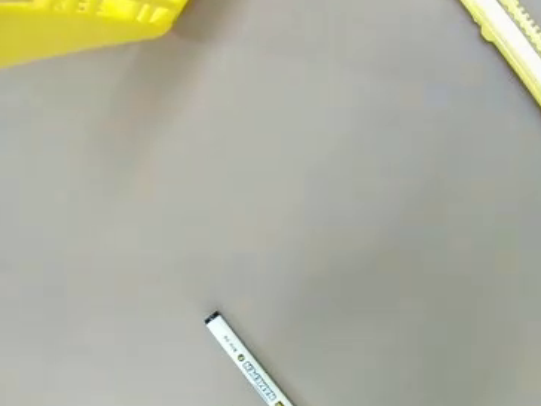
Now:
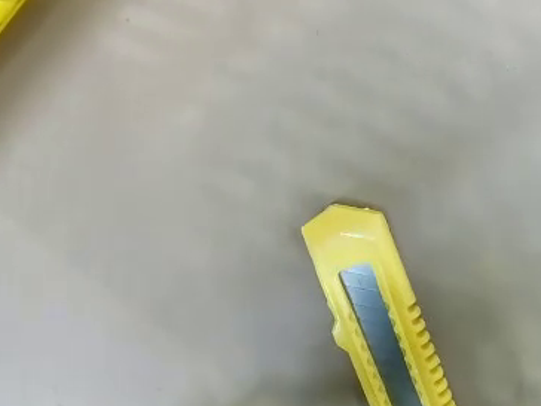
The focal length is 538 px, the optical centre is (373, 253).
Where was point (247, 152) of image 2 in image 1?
out of view
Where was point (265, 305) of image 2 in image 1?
[438, 37]
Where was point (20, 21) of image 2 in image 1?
out of view
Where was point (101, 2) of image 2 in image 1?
out of view
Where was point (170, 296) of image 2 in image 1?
[379, 52]
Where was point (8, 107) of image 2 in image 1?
out of view
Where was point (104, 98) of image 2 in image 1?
out of view
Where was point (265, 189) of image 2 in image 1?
out of view
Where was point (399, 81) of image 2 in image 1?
out of view
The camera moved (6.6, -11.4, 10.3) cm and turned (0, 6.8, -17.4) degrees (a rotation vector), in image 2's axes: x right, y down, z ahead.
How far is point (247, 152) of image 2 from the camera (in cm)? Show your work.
Match in image 1: out of view, so can't triangulate
Estimated depth ≈ 14.5 cm
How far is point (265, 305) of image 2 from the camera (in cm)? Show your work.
Match in image 1: (438, 37)
Lens distortion: too large to triangulate
Estimated depth ≈ 15.6 cm
